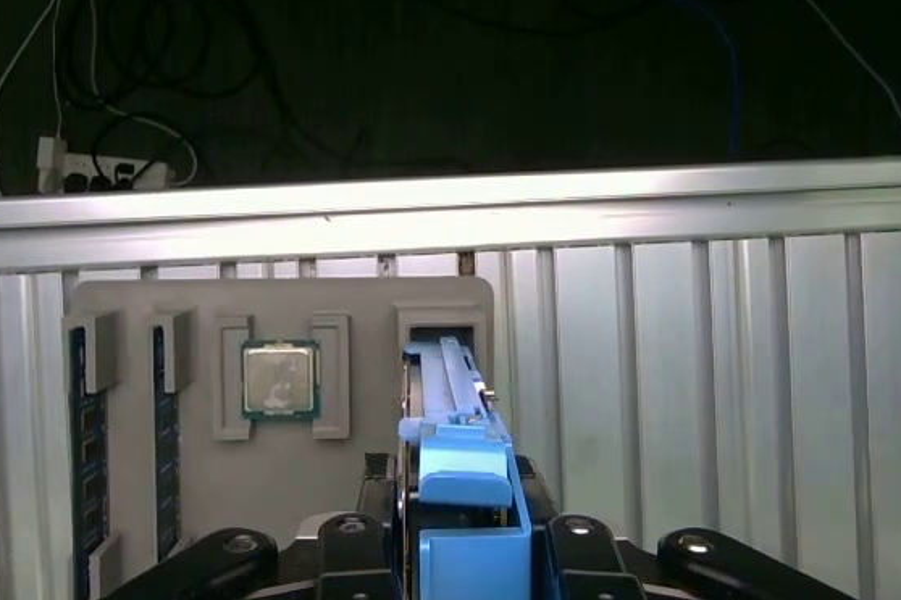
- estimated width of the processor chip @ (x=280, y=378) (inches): 1.4
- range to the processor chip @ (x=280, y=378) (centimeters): 30.1
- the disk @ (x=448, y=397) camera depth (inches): 7.2
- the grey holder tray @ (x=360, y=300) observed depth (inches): 12.4
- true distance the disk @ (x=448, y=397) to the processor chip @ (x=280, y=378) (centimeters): 14.1
